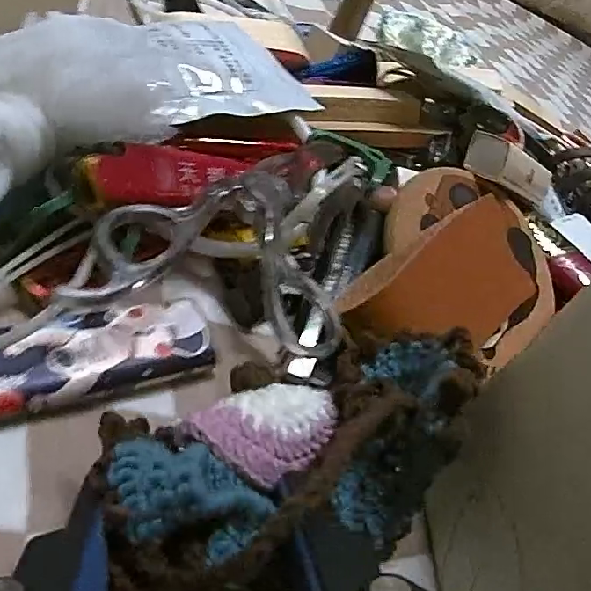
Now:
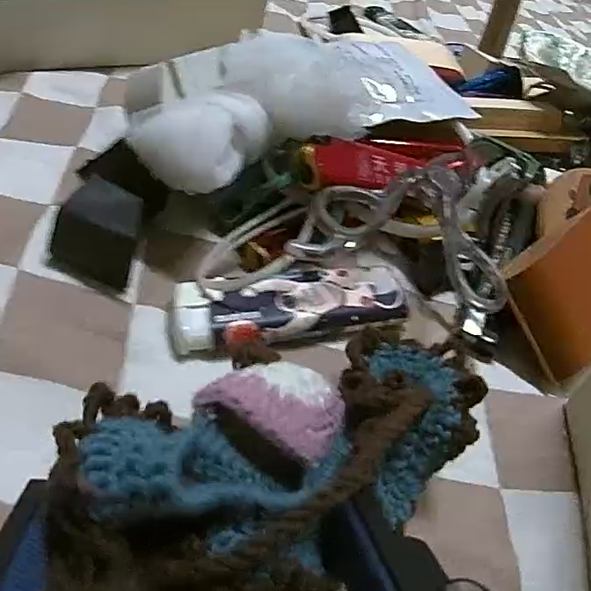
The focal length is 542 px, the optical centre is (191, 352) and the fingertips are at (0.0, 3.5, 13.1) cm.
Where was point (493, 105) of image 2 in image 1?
[340, 95]
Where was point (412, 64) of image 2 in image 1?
[245, 47]
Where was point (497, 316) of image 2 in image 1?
[329, 359]
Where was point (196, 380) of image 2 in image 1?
out of view
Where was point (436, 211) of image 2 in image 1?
[256, 228]
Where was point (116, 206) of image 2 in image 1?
out of view
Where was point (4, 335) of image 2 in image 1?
out of view
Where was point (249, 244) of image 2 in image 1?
[24, 280]
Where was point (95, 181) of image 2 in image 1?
out of view
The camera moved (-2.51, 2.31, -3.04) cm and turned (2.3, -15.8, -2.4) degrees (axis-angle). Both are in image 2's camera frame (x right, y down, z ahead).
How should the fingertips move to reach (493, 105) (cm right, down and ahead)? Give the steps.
Same point in image 1: (340, 95)
Lens distortion: too large to triangulate
Estimated depth ≈ 21.6 cm
Right of the camera ≈ 14.9 cm
Down from the camera ≈ -12.2 cm
Offset = (right, down, depth) - fingertips = (14.9, -12.2, 21.6) - (0.0, 3.5, 13.1) = (14.9, -15.7, 8.5) cm
If I closed now, would that point be between the fingertips? no
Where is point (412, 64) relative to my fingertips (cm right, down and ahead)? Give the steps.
Same point in image 1: (245, 47)
Lens distortion: too large to triangulate
Estimated depth ≈ 22.3 cm
Right of the camera ≈ 10.9 cm
Down from the camera ≈ -14.2 cm
Offset = (right, down, depth) - fingertips = (10.9, -14.2, 22.3) - (0.0, 3.5, 13.1) = (10.9, -17.7, 9.2) cm
If I closed now, would that point be between the fingertips? no
